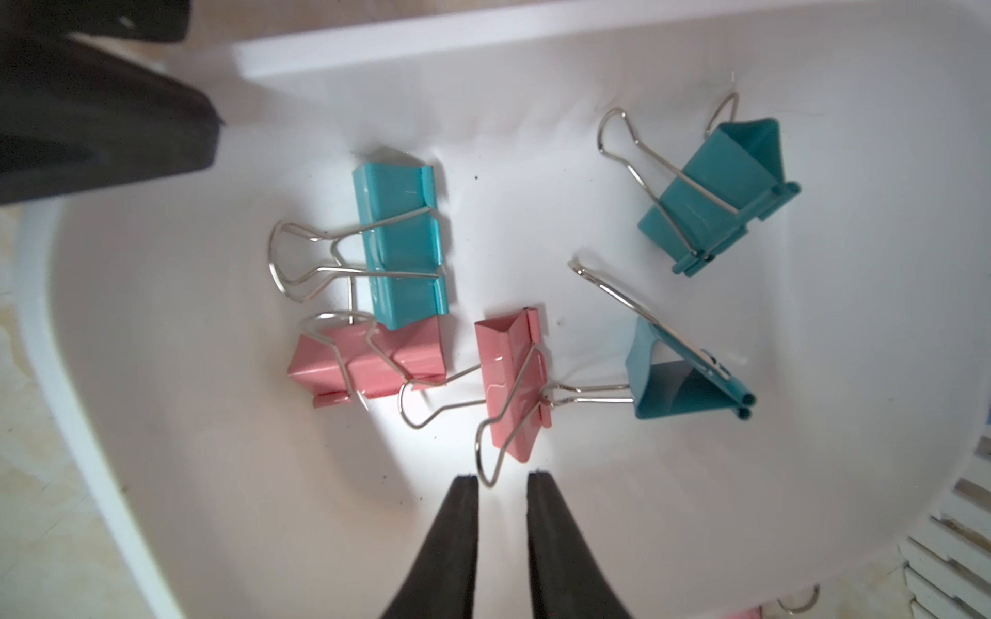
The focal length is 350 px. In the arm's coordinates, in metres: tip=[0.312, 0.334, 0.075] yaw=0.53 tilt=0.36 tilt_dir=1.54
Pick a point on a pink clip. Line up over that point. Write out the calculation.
Pink clip: pixel (507, 336)
Going straight down, the gripper lands at: (474, 405)
Offset right in the image ≈ 0.010 m
Offset up in the image ≈ 0.033 m
Image right, in the arm's axes = (cos(yaw), sin(yaw)) = (cos(0.53), sin(0.53)) = (0.863, 0.506)
Image up, in the arm's axes = (-sin(yaw), cos(yaw)) = (-0.506, 0.863)
Move = offset right × image right + offset up × image up = 0.010 × (0.863, 0.506) + 0.033 × (-0.506, 0.863) = (-0.008, 0.034) m
Goal = tip + move = (0.312, 0.334) + (-0.008, 0.034) = (0.304, 0.368) m
Distance to move = √((-0.008)² + 0.034²) = 0.035 m
Lined up already (within 0.02 m)? 0.035 ≥ 0.02, so no
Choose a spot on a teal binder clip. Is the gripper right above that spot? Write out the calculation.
Teal binder clip: pixel (731, 185)
Going straight down, the gripper lands at: (474, 405)
Offset right in the image ≈ 0.075 m
Offset up in the image ≈ 0.082 m
Image right, in the arm's axes = (cos(yaw), sin(yaw)) = (cos(0.53), sin(0.53)) = (0.863, 0.506)
Image up, in the arm's axes = (-sin(yaw), cos(yaw)) = (-0.506, 0.863)
Move = offset right × image right + offset up × image up = 0.075 × (0.863, 0.506) + 0.082 × (-0.506, 0.863) = (0.023, 0.109) m
Goal = tip + move = (0.312, 0.334) + (0.023, 0.109) = (0.335, 0.443) m
Distance to move = √(0.023² + 0.109²) = 0.111 m
Lined up (within 0.02 m)? 0.111 ≥ 0.02, so no
